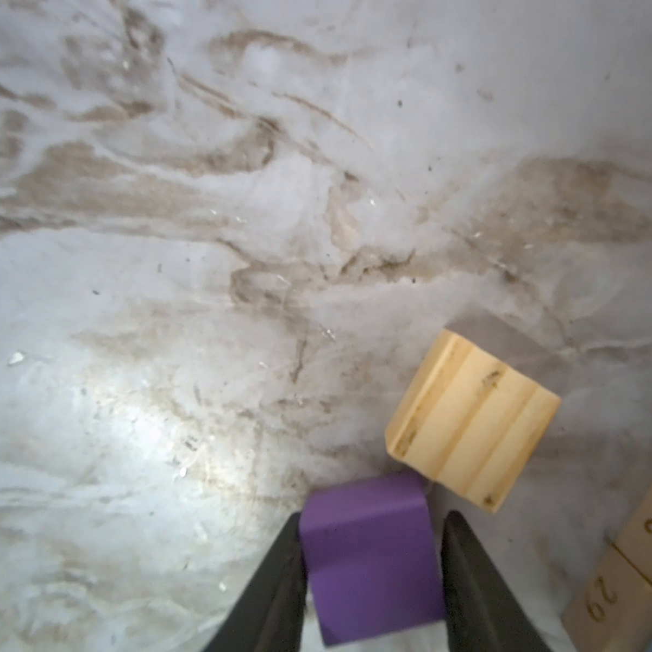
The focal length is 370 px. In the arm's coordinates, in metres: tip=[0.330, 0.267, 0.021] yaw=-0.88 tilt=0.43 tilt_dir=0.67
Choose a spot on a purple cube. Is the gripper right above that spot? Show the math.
Purple cube: at (368, 535)
Where the gripper would land: (372, 532)
Error right in the picture ≈ -0.001 m
Error up in the picture ≈ 0.005 m
Picture right, in the arm's axes = (cos(yaw), sin(yaw)) = (cos(-0.88), sin(-0.88)) = (0.637, -0.771)
Picture up, in the arm's axes = (-sin(yaw), cos(yaw)) = (0.771, 0.637)
Move = error right · picture right + error up · picture up = -0.001 · (0.637, -0.771) + 0.005 · (0.771, 0.637) = (0.003, 0.004) m
Goal = tip + move = (0.330, 0.267) + (0.003, 0.004) = (0.333, 0.271) m
Distance to move = √(0.003² + 0.004²) = 0.005 m
Lined up (within 0.02 m)? 0.005 < 0.02, so yes
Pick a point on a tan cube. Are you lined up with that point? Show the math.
Tan cube: at (472, 415)
Where the gripper would land: (372, 532)
Error right in the picture ≈ 0.023 m
Error up in the picture ≈ 0.032 m
Picture right, in the arm's axes = (cos(yaw), sin(yaw)) = (cos(-0.88), sin(-0.88)) = (0.637, -0.771)
Picture up, in the arm's axes = (-sin(yaw), cos(yaw)) = (0.771, 0.637)
Move = error right · picture right + error up · picture up = 0.023 · (0.637, -0.771) + 0.032 · (0.771, 0.637) = (0.039, 0.003) m
Goal = tip + move = (0.330, 0.267) + (0.039, 0.003) = (0.369, 0.270) m
Distance to move = √(0.039² + 0.003²) = 0.039 m
Lined up (within 0.02 m)? 0.039 ≥ 0.02, so no
